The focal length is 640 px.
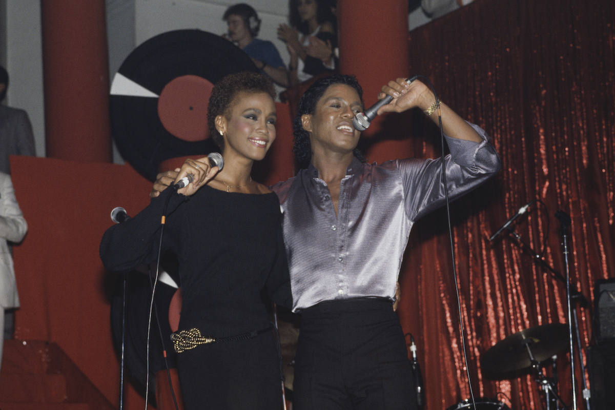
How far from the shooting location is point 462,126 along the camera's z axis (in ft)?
8.31

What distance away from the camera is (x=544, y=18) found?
445 cm

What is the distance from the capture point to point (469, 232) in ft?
15.9

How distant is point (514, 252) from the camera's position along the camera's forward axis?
4.58 meters

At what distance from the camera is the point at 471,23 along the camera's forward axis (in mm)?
4941

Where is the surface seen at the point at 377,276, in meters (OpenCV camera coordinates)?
(0.27, 0.27, 2.46)

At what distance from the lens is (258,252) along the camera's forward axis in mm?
2354

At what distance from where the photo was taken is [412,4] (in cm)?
748

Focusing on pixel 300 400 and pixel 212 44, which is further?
pixel 212 44

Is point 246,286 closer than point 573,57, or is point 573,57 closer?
point 246,286

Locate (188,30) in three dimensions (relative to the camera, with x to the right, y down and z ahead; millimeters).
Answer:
(-890, -1303, 4812)

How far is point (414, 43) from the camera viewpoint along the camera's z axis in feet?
17.6

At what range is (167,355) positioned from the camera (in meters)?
3.79

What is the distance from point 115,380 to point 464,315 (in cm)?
262

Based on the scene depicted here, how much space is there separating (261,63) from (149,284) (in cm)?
347

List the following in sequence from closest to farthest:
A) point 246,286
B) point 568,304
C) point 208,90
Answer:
point 246,286 < point 568,304 < point 208,90

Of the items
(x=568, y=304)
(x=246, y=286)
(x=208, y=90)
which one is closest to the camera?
(x=246, y=286)

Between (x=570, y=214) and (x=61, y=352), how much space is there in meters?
3.59

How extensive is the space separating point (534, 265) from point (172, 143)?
8.89ft

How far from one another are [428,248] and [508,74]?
56.2 inches

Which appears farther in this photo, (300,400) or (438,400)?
(438,400)

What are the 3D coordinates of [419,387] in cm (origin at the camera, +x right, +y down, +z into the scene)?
(69, 111, 393)

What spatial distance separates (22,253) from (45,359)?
0.75m
